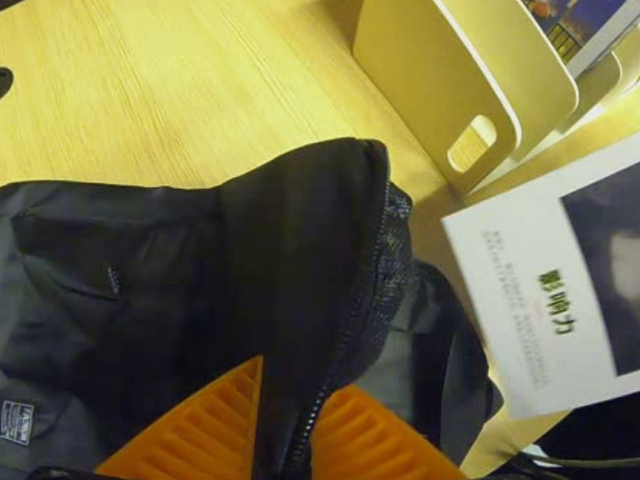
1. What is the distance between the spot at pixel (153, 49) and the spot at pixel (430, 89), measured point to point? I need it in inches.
Close to 12.1 in.
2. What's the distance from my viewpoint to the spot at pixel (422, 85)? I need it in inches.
Close to 14.8 in.
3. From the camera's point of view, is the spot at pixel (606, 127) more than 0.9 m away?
No
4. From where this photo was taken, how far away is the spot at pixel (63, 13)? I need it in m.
Depth: 0.445 m.
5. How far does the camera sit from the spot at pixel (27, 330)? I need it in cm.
Depth: 27.7 cm.
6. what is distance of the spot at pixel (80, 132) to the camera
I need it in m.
Maybe 0.407 m.
